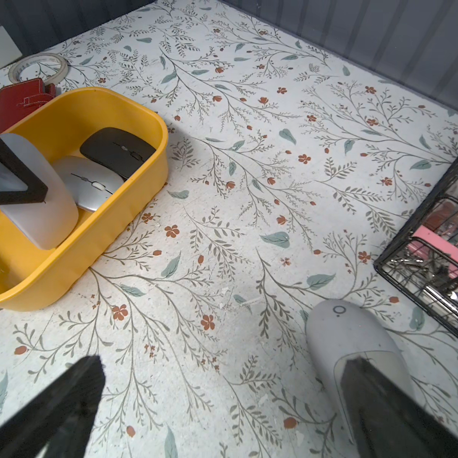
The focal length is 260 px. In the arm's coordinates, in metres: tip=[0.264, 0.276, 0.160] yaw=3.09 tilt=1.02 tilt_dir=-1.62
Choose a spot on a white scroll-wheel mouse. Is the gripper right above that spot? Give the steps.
White scroll-wheel mouse: pixel (347, 334)
Going straight down, the gripper lands at: (225, 386)
Error right in the picture ≈ 0.100 m
Error up in the picture ≈ 0.035 m
Picture right, in the arm's axes = (cos(yaw), sin(yaw)) = (cos(3.09), sin(3.09)) = (-0.999, 0.052)
Picture up, in the arm's axes = (-sin(yaw), cos(yaw)) = (-0.052, -0.999)
Move = error right * picture right + error up * picture up = 0.100 * (-0.999, 0.052) + 0.035 * (-0.052, -0.999) = (-0.102, -0.030) m
New position = tip + move = (0.264, 0.276) + (-0.102, -0.030) = (0.162, 0.246) m
Distance to move = sqrt((-0.102)^2 + (-0.030)^2) = 0.106 m
Lined up (within 0.02 m)? 0.106 >= 0.02, so no
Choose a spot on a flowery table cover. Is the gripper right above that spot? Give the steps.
Flowery table cover: pixel (308, 153)
Going straight down, the gripper lands at: (225, 386)
Error right in the picture ≈ 0.112 m
Error up in the picture ≈ 0.260 m
Picture right, in the arm's axes = (cos(yaw), sin(yaw)) = (cos(3.09), sin(3.09)) = (-0.999, 0.052)
Picture up, in the arm's axes = (-sin(yaw), cos(yaw)) = (-0.052, -0.999)
Move = error right * picture right + error up * picture up = 0.112 * (-0.999, 0.052) + 0.260 * (-0.052, -0.999) = (-0.125, -0.254) m
New position = tip + move = (0.264, 0.276) + (-0.125, -0.254) = (0.139, 0.022) m
Distance to move = sqrt((-0.125)^2 + (-0.254)^2) = 0.283 m
Lined up (within 0.02 m)? 0.283 >= 0.02, so no
